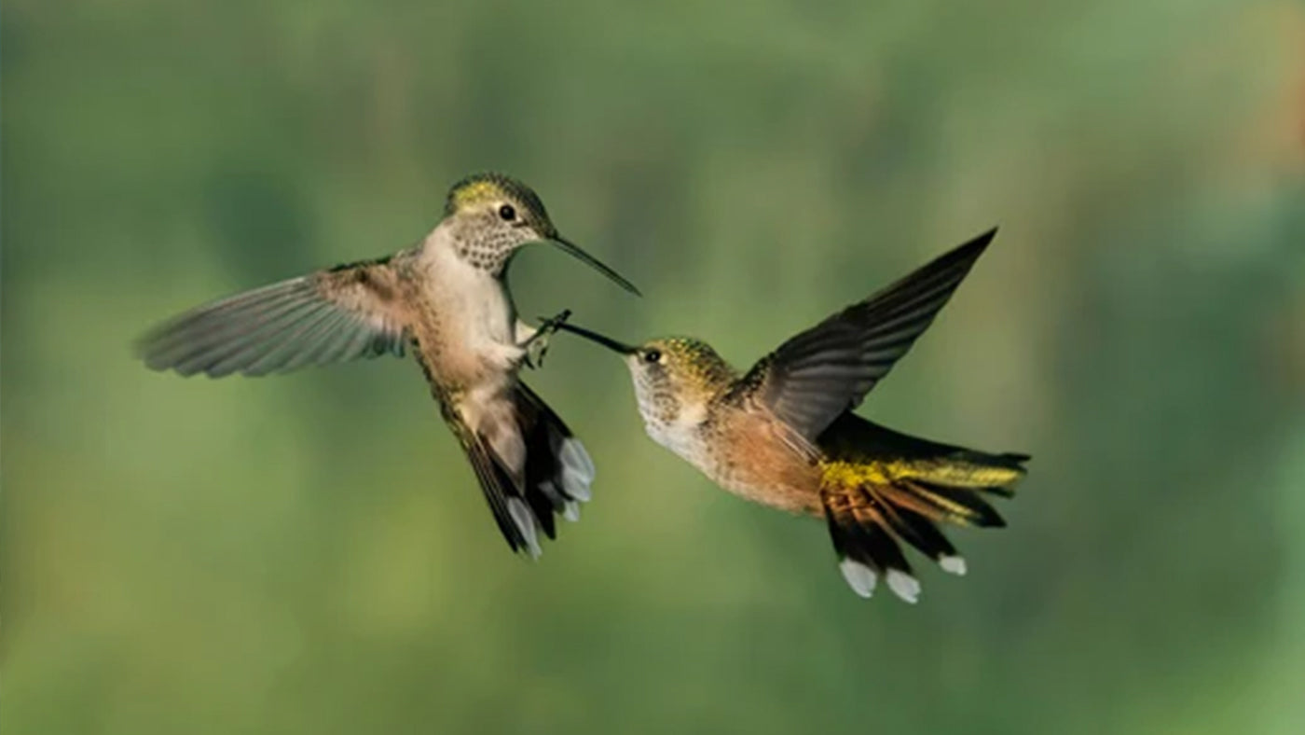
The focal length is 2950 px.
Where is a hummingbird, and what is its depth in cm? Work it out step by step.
Pixel: (440, 339)
Edge pixels: (189, 311), (593, 464)
Apparent size = √((593 − 189)² + (464 − 311)²) = 432 px
Physical size ≈ 7.2 cm
Depth = focal length × physical size ÷ apparent size = 2950 × 7.2 ÷ 432 = 49.2 cm
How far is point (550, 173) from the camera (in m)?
0.550
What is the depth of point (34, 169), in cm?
56.8
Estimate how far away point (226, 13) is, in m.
0.561
